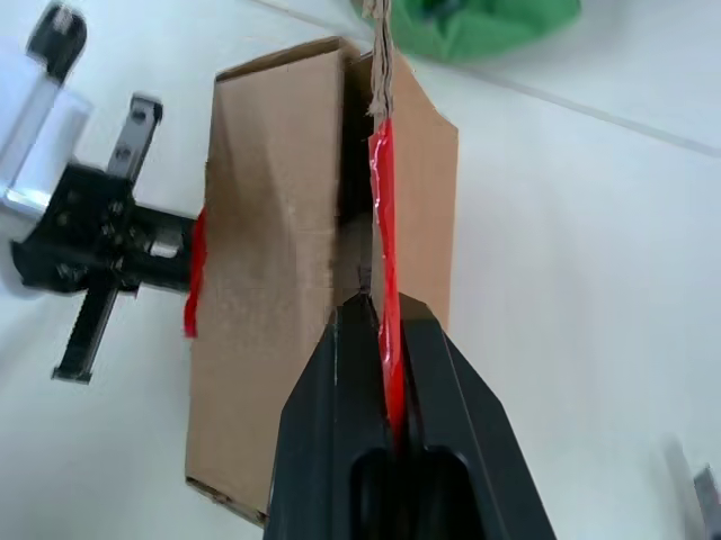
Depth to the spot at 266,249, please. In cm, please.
13 centimeters.
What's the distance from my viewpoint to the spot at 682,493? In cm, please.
20 centimeters.
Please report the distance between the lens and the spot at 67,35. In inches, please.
5 inches.
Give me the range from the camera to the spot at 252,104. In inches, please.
5 inches.
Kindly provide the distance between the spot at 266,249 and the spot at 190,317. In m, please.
0.04 meters.
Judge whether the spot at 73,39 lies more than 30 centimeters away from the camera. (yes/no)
No.
